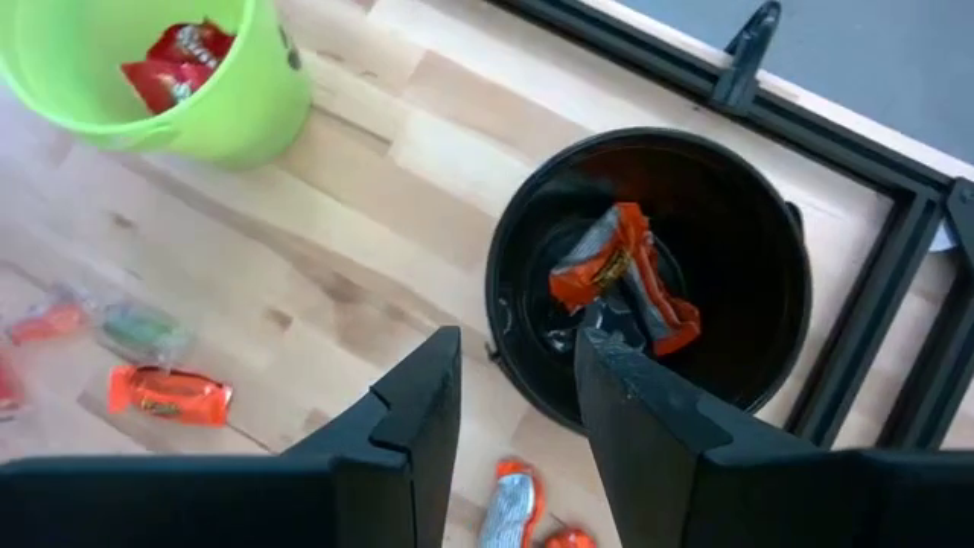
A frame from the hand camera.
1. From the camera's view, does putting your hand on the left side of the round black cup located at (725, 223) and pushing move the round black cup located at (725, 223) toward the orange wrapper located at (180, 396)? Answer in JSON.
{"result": "no"}
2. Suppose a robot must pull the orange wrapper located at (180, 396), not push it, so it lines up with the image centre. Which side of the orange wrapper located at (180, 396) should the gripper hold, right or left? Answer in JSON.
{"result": "right"}
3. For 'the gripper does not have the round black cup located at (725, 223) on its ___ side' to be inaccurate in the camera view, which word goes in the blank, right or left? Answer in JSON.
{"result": "right"}
